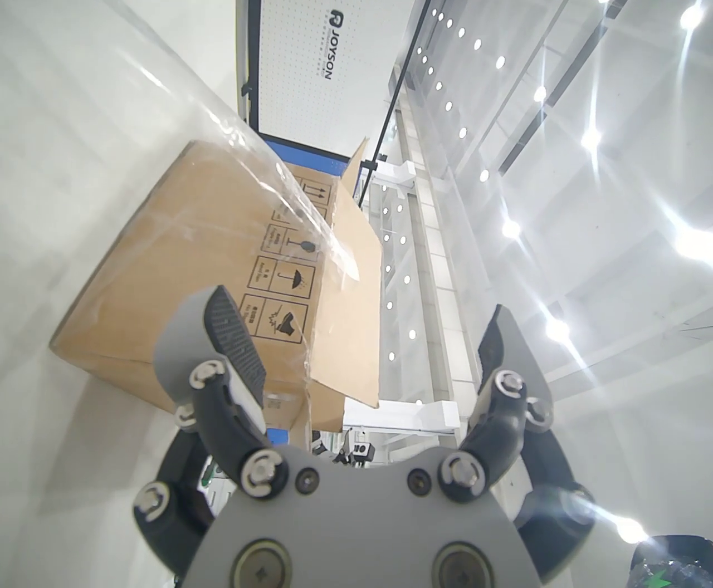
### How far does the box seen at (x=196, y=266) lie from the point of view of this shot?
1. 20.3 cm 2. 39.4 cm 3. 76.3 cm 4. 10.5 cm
1

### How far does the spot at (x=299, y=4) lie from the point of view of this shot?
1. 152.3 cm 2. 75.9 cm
1

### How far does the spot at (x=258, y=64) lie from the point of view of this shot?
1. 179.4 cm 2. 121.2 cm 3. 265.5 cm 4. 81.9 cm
1

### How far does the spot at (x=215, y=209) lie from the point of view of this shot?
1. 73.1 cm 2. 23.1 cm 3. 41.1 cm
2

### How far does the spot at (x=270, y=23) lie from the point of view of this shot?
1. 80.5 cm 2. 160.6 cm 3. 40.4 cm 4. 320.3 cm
2

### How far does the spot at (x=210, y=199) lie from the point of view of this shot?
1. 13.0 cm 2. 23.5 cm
2

